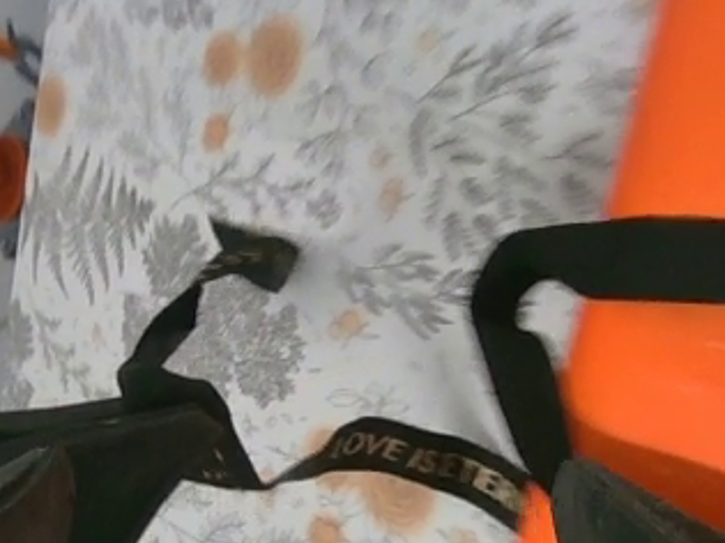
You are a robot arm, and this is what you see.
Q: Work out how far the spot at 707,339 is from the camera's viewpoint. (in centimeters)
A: 26.6 cm.
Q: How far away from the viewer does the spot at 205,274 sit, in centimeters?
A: 47.2 cm.
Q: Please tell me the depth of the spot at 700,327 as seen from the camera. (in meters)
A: 0.268 m.
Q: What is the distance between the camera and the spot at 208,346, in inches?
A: 19.6 in.
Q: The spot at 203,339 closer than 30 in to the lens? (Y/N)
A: Y.
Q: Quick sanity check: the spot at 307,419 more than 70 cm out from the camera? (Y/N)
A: N.
